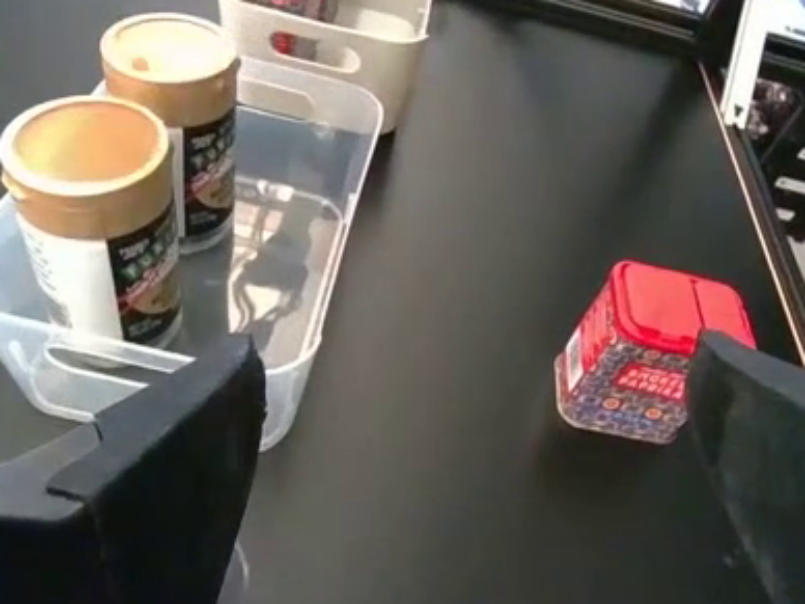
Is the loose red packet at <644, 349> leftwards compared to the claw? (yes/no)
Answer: no
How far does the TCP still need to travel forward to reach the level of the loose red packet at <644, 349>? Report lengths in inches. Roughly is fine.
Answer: It's 7 inches.
